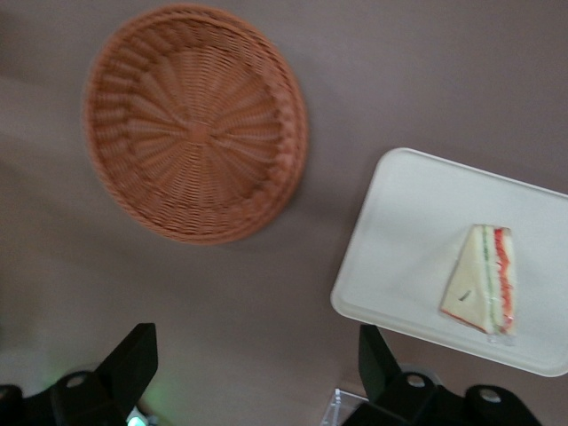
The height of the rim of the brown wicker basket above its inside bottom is 4.8 cm.
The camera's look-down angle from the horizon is 73 degrees.
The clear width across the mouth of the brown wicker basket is 26.6 cm.
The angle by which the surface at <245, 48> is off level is 65 degrees.
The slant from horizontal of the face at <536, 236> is 0 degrees.
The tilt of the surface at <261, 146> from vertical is 85 degrees.
